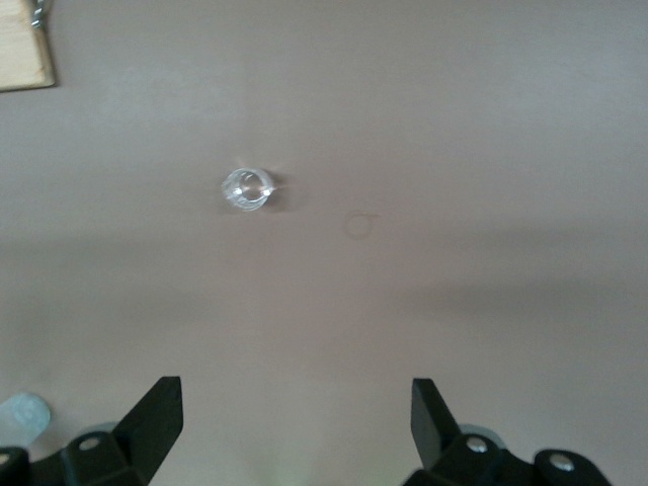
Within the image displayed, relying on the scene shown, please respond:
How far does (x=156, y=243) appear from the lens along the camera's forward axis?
20.79 inches

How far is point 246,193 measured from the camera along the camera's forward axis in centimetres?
50.3

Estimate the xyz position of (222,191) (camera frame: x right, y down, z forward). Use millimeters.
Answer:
(-135, -68, 505)

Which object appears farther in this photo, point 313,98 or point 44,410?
point 44,410

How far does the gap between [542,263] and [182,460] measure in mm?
610

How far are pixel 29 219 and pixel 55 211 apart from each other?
1.57 inches

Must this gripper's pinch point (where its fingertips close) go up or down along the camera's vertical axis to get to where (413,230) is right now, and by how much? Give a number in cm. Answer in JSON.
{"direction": "up", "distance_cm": 7.8}

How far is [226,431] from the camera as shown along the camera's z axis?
59.9cm

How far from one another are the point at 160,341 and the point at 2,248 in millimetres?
253

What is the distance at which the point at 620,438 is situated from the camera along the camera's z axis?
56.3 cm

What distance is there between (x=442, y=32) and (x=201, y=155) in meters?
0.322

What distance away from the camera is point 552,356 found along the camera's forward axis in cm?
53.7

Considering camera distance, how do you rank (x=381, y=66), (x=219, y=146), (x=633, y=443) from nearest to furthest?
(x=381, y=66) → (x=219, y=146) → (x=633, y=443)

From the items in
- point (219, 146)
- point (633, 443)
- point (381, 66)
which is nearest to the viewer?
point (381, 66)

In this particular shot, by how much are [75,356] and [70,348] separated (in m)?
0.014

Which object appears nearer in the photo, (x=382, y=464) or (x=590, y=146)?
(x=590, y=146)

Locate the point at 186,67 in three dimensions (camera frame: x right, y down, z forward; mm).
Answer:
(-169, -214, 469)

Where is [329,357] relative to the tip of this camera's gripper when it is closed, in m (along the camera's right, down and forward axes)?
(0.015, 0.101, 0.393)

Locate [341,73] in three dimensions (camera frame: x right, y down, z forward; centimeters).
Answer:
(1.8, -20.2, 46.1)

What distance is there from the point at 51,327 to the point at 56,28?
0.403 metres

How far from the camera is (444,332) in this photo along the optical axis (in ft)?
1.760

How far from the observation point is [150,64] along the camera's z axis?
47.1cm

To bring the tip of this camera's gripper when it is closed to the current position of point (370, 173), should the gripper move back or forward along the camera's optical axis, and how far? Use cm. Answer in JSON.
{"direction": "forward", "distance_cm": 32.4}

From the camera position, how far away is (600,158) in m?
0.468

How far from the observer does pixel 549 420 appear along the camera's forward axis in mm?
562

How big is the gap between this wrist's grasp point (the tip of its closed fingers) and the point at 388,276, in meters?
0.369
